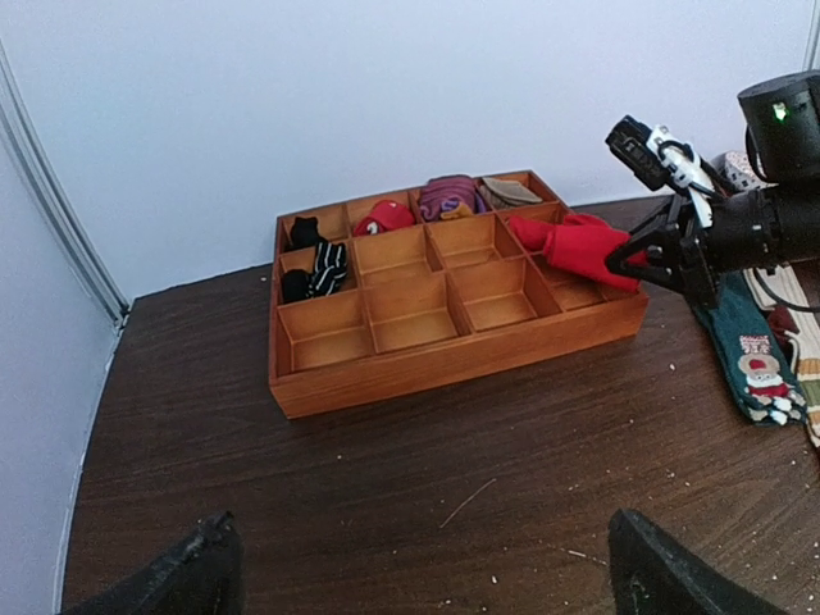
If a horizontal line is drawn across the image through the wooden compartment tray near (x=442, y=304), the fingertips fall below it.
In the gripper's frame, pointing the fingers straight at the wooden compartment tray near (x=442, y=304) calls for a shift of 1 centimetre to the right and 8 centimetres down.
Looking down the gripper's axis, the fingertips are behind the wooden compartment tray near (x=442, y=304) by 33 centimetres.
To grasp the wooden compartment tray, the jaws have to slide right.
